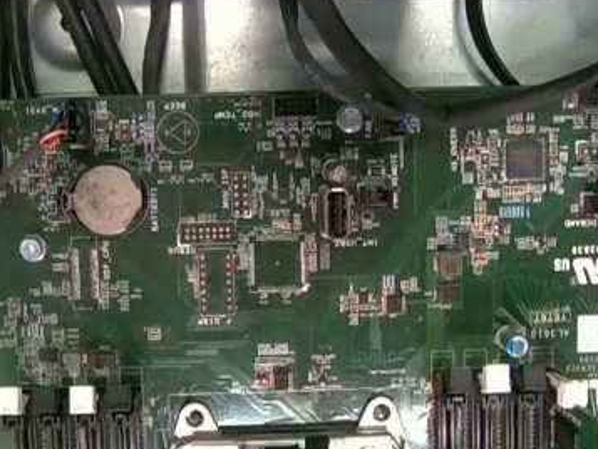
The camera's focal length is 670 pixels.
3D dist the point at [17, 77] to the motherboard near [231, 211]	8 cm
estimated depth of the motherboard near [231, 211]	20 cm
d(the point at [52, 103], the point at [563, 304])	16 cm
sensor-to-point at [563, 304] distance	21 cm
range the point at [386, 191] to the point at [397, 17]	6 cm
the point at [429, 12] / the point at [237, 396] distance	13 cm
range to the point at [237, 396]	20 cm
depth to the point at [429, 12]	21 cm
